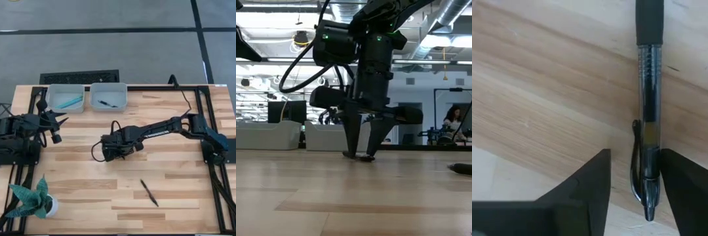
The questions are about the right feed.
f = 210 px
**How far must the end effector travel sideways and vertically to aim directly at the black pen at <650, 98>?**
In the wrist camera view, aligning the jaws with the black pen at <650, 98> takes a move of 2 mm right and 36 mm up.

